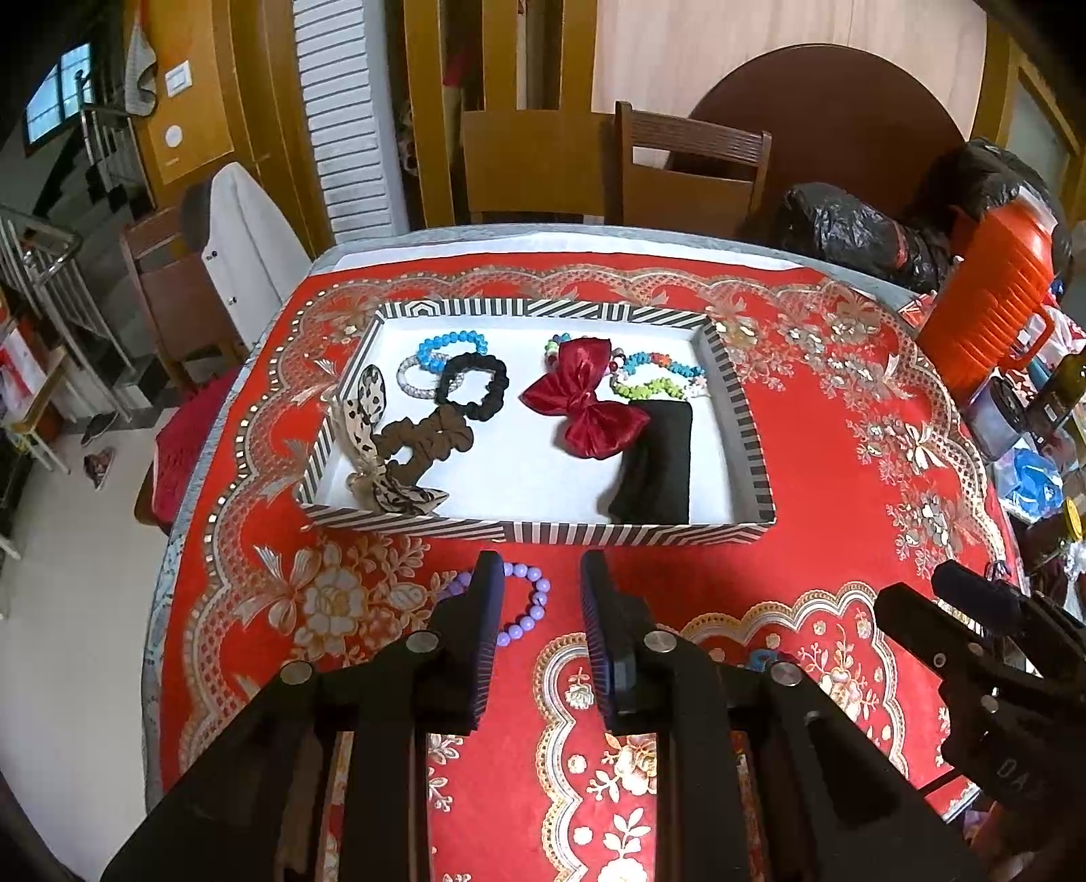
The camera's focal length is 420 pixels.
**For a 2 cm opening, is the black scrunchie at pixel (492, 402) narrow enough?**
No

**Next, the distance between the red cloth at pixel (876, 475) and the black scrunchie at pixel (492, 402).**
37.6 cm

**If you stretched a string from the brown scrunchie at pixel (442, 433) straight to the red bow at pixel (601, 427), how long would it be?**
12.1 cm

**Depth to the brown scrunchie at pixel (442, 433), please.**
31.2 cm

